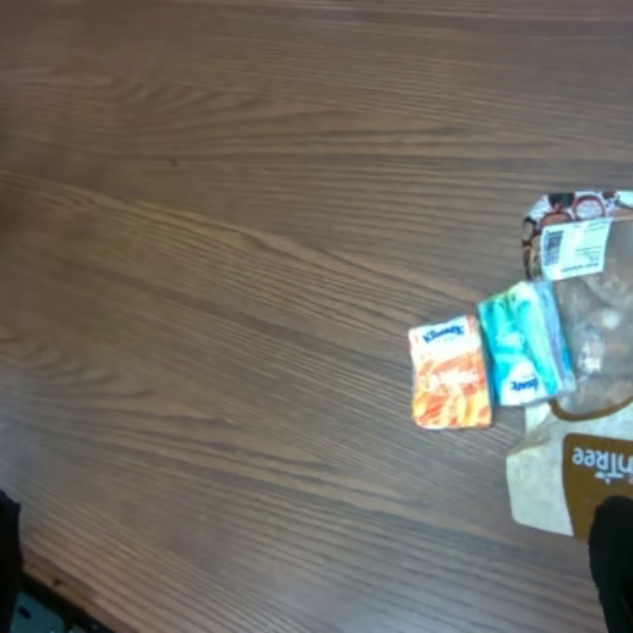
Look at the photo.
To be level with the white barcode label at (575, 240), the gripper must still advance 27.9 centimetres.
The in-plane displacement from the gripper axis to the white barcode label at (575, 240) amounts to 16.2 centimetres to the right and 3.6 centimetres down.
